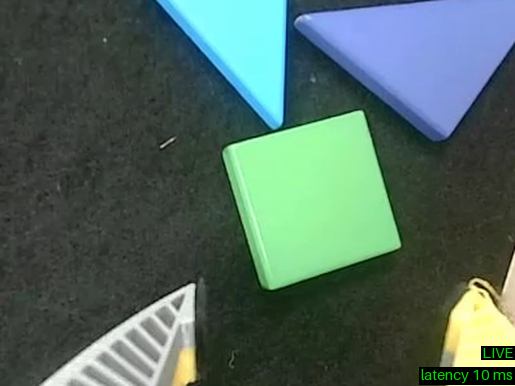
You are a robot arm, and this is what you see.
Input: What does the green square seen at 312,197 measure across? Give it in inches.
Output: 1.4 in
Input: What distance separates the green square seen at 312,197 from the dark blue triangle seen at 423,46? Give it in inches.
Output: 1.8 in
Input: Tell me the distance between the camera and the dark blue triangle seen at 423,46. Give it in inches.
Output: 5.7 in
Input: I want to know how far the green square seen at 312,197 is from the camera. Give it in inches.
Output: 5.5 in
